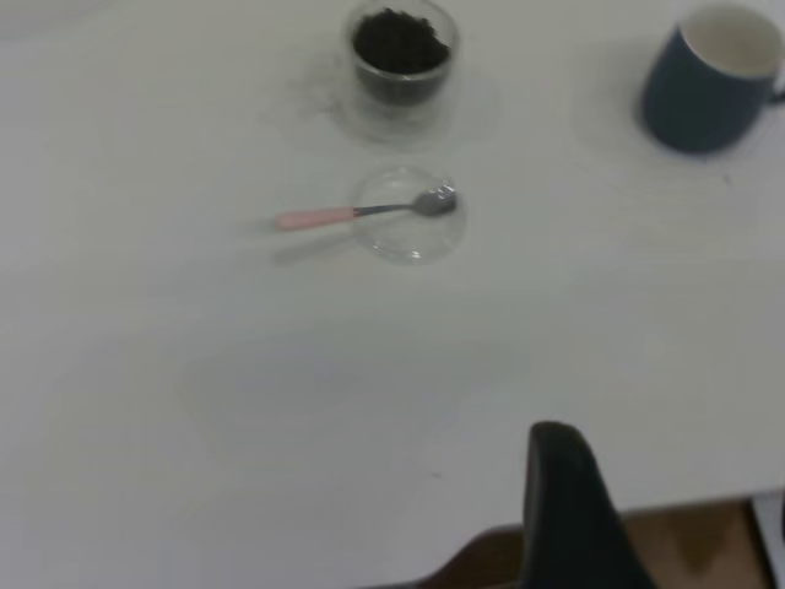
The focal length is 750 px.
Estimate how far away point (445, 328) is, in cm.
51.9
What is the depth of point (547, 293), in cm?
53.5
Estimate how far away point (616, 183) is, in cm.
58.4
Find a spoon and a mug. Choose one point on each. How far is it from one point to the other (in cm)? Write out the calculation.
Spoon: pixel (439, 201), depth ≈ 56.4 cm
Mug: pixel (709, 86), depth ≈ 54.3 cm
Offset in the image plane ≈ 20.7 cm
Depth offset = 56.4 - 54.3 = 2.1 cm
Distance = sqrt(offset in the image plane^2 + depth offset^2) = sqrt(20.7^2 + 2.1^2) = 20.8 cm
